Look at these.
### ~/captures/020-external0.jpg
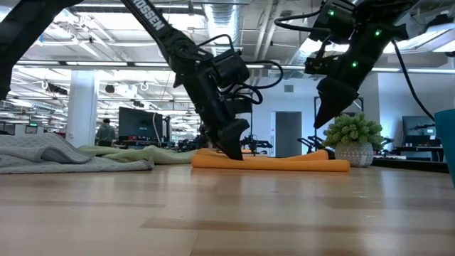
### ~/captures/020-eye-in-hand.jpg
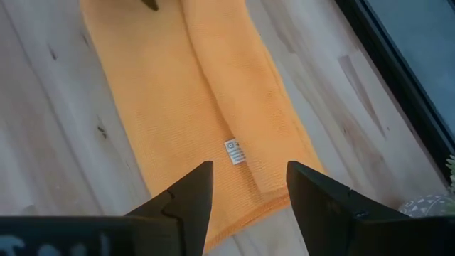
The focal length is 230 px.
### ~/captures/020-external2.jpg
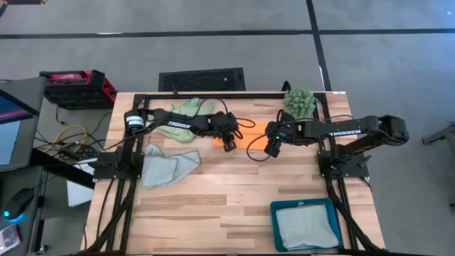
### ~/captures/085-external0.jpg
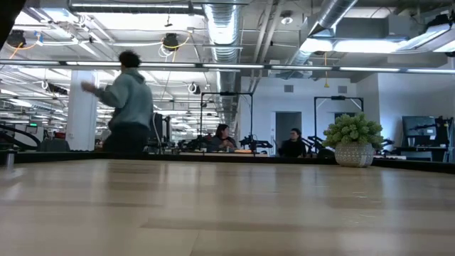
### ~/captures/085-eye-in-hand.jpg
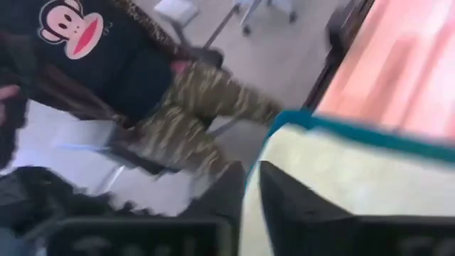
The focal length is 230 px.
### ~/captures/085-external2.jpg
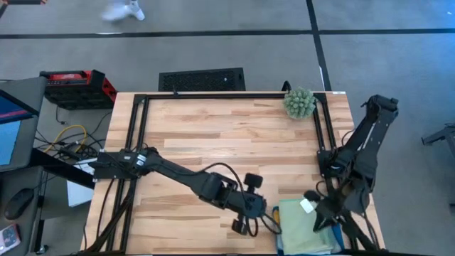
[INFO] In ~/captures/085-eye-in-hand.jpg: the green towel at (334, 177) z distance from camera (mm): 205
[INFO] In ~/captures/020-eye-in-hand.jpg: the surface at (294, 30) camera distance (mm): 256
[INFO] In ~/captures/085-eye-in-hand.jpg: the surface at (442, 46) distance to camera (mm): 297
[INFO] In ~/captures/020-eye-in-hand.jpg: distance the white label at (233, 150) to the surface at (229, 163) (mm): 11
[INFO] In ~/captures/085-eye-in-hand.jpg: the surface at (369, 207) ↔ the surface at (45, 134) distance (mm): 2863
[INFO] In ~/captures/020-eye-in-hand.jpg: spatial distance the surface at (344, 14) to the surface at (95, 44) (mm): 279
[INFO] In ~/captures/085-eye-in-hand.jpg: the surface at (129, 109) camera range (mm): 701
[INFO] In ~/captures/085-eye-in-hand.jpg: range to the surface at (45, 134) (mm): 2288
